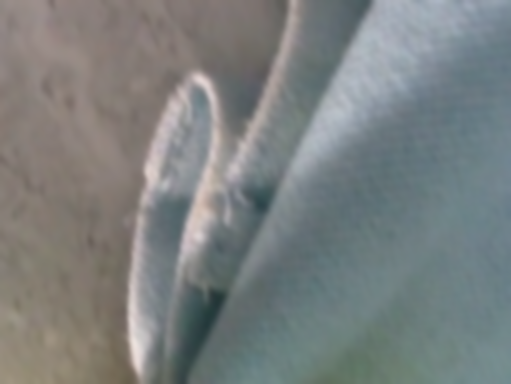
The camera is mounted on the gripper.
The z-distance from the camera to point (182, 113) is 3 inches.
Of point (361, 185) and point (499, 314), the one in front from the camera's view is point (361, 185).
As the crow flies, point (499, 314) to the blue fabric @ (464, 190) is 1 inch.
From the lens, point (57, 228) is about 3 inches away.
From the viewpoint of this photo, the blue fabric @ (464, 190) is 3 inches away.
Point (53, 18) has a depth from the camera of 3 inches.
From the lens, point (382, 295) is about 3 inches away.
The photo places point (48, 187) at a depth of 3 inches.
